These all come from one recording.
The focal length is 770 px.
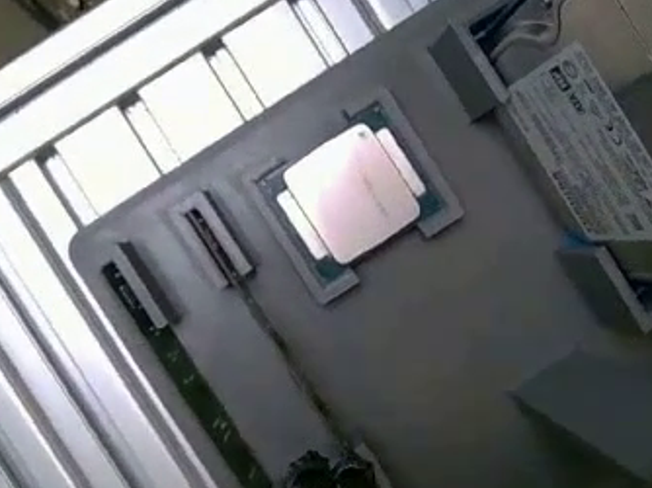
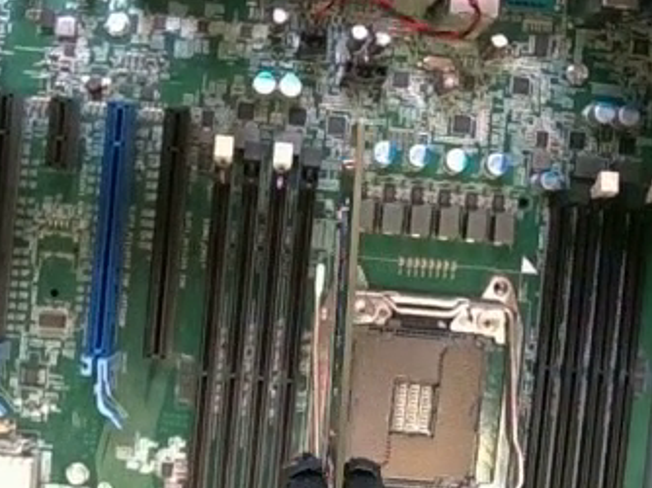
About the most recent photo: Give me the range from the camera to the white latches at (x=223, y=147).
26.1 cm

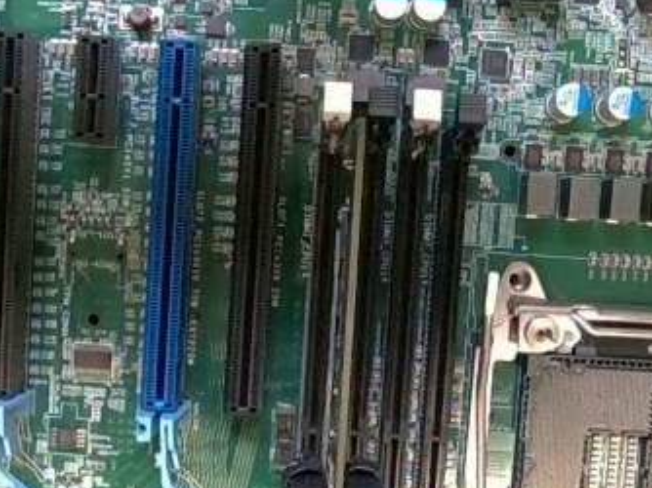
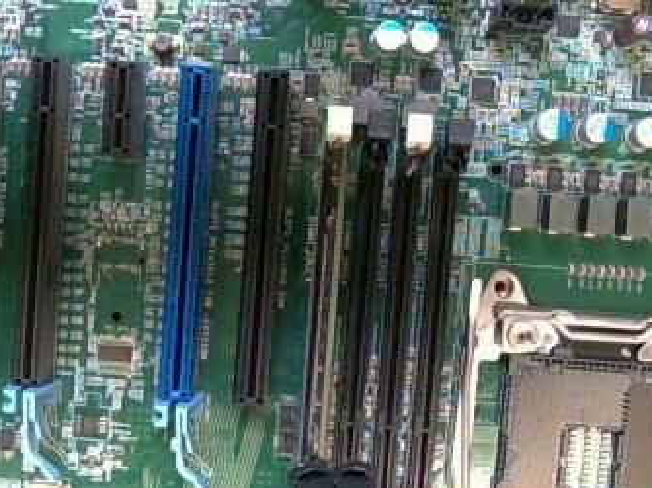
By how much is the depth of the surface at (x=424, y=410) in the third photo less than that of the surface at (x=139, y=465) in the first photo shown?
10.8 cm

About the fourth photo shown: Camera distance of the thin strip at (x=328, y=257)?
21.2 cm

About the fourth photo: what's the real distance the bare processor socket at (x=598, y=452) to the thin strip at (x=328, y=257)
9.3 cm

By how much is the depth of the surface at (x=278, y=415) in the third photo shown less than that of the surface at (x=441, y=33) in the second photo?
9.3 cm

